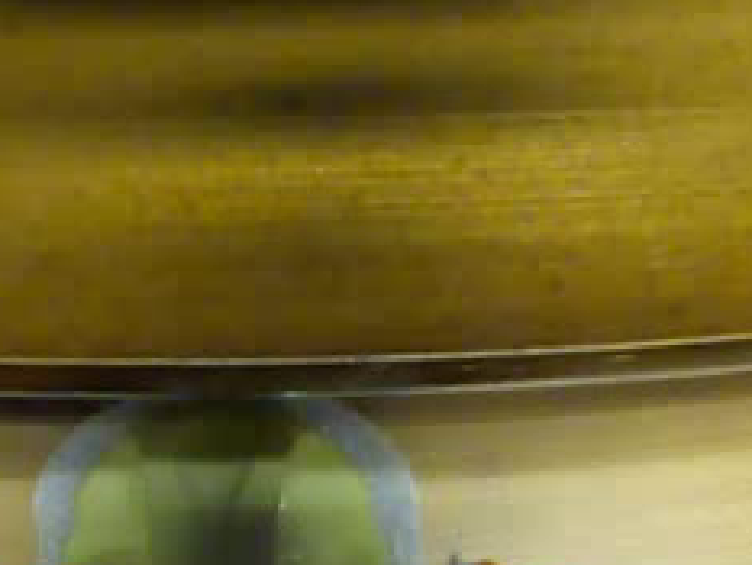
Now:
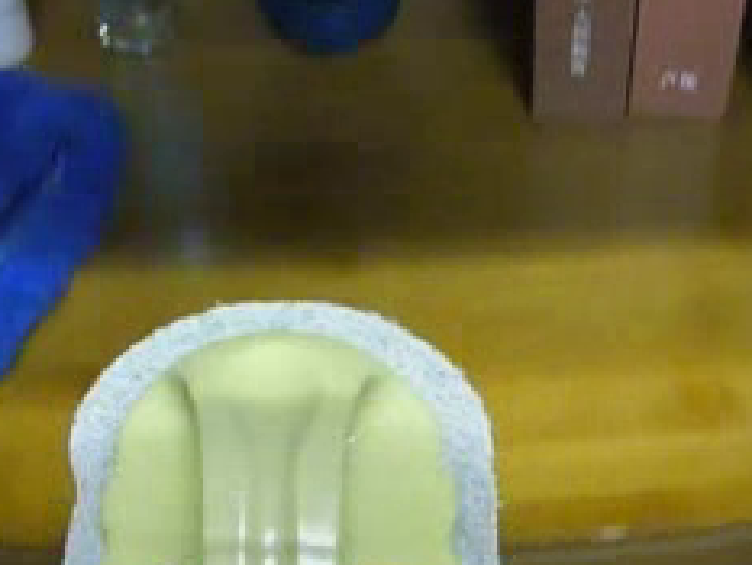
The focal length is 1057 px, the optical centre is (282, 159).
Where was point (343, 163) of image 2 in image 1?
out of view
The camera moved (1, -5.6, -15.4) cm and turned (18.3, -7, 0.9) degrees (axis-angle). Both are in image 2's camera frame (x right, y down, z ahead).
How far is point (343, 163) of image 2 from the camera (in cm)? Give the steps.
In image 1: out of view, so can't triangulate
Depth by eye ~ 37.4 cm
